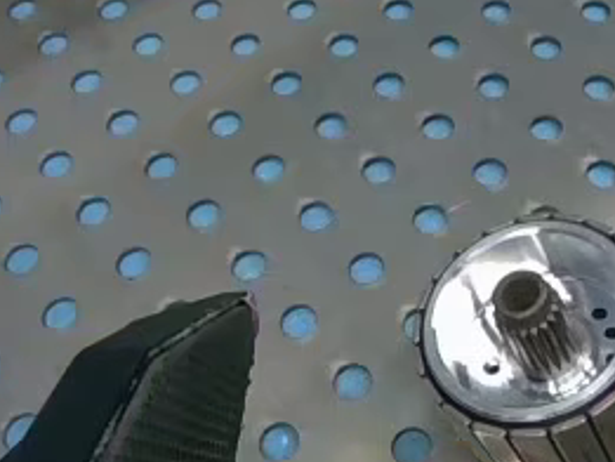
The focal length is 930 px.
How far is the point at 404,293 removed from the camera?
17.1cm

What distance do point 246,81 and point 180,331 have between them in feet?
0.394

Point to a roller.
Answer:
(550, 352)

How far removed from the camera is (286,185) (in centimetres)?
18.9

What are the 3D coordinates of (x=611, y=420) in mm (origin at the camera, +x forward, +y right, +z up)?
(134, 45, -29)

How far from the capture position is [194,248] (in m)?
0.186

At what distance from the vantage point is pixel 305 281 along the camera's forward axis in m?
0.177

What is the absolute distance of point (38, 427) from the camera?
0.256ft

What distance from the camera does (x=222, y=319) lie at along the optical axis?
0.333 feet

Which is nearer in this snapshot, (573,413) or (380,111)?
(573,413)

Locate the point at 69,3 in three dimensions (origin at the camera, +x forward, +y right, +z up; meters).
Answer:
(0.225, -0.055, 0.053)

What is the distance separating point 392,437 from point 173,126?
0.274 ft

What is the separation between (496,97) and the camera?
0.192m

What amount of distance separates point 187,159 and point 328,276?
4.2 centimetres

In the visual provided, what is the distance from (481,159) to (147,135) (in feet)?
0.231

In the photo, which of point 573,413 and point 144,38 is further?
point 144,38

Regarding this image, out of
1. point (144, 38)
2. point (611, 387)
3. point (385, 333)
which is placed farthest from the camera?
point (144, 38)

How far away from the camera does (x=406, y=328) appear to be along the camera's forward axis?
16.9cm
